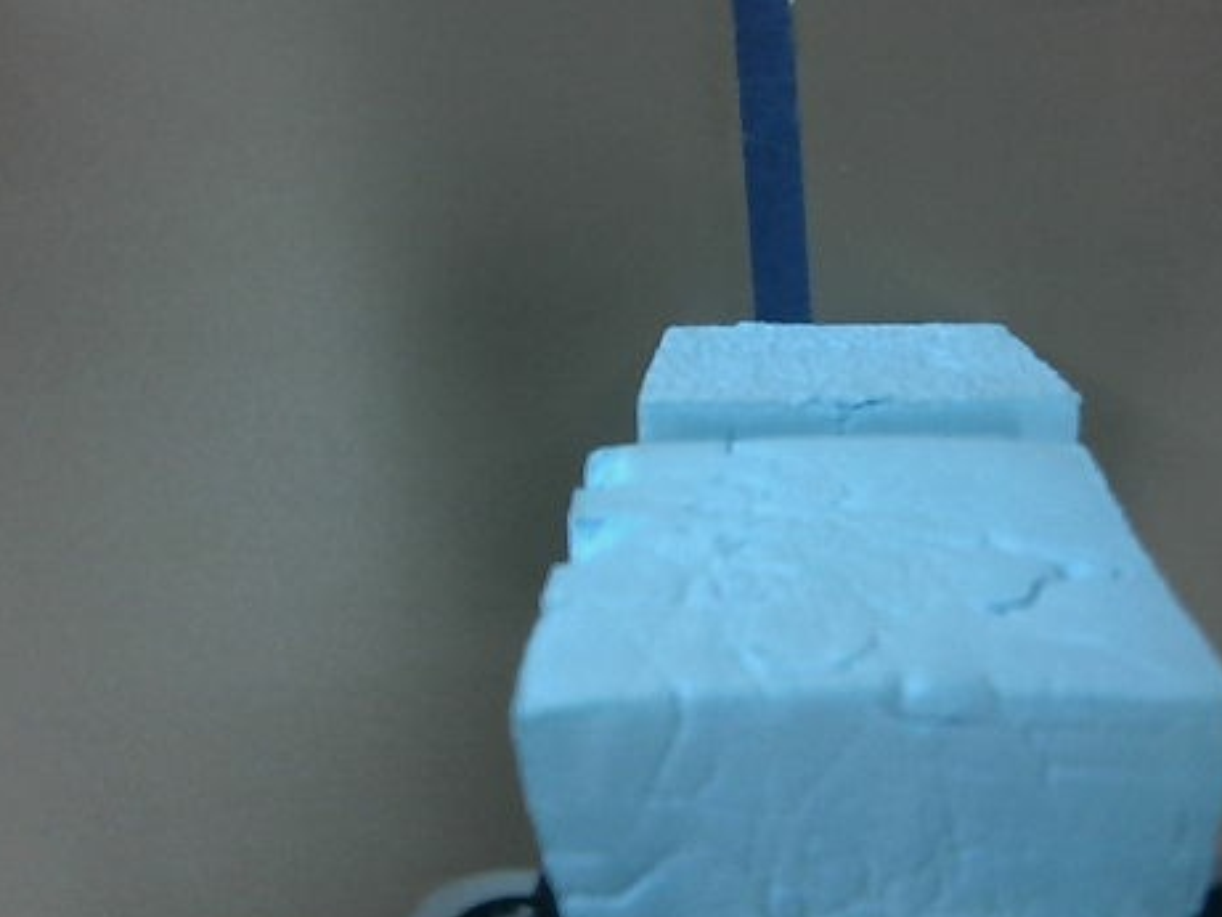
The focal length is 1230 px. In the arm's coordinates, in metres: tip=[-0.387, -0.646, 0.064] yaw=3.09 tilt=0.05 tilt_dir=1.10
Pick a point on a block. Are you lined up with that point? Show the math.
Block: at (754, 377)
Going straight down, the gripper lands at: (823, 611)
Offset right in the image ≈ -0.012 m
Offset up in the image ≈ 0.051 m
Image right, in the arm's axes = (cos(yaw), sin(yaw)) = (cos(3.09), sin(3.09)) = (-0.999, 0.052)
Image up, in the arm's axes = (-sin(yaw), cos(yaw)) = (-0.052, -0.999)
Move = offset right × image right + offset up × image up = -0.012 × (-0.999, 0.052) + 0.051 × (-0.052, -0.999) = (0.009, -0.052) m
New position = tip + move = (-0.387, -0.646) + (0.009, -0.052) = (-0.378, -0.698) m
Distance to move = √(0.009² + (-0.052)²) = 0.053 m
Lined up (within 0.02 m)? 0.053 ≥ 0.02, so no
